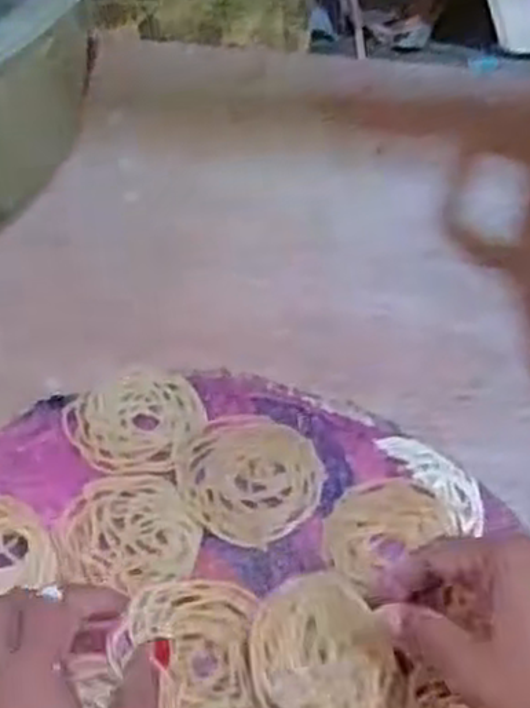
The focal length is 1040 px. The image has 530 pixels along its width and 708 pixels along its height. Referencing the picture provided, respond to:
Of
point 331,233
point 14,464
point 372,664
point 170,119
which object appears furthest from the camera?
point 170,119

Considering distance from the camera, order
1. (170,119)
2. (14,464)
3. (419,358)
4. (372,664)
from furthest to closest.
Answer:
(170,119) → (419,358) → (14,464) → (372,664)

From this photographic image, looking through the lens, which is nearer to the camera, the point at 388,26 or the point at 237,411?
the point at 237,411

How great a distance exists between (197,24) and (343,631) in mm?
527

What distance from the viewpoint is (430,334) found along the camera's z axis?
1.990 feet

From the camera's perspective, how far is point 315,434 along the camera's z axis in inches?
21.72

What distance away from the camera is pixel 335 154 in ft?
2.31

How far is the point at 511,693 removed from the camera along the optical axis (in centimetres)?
39.5

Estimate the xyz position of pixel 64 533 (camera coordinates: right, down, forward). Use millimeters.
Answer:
(-99, 88, 509)

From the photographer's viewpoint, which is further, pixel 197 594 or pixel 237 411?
pixel 237 411

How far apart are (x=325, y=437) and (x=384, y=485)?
0.04 meters

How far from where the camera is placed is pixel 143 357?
1.925 ft

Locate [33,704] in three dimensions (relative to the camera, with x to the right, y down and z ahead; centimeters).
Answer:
(-8.3, 12.5, 37.3)

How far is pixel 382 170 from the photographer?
0.69 meters

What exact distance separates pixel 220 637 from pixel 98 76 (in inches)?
17.14

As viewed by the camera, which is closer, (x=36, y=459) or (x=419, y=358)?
(x=36, y=459)

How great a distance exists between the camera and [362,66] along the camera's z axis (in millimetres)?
764

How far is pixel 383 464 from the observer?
54.2 centimetres

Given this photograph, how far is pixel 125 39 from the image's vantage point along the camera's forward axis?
0.81 m

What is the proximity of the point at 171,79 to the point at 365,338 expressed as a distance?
0.27 m

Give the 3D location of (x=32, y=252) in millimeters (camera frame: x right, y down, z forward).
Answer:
(-143, -62, 632)

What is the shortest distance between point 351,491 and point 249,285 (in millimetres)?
155

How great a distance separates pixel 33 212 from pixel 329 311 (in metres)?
0.20
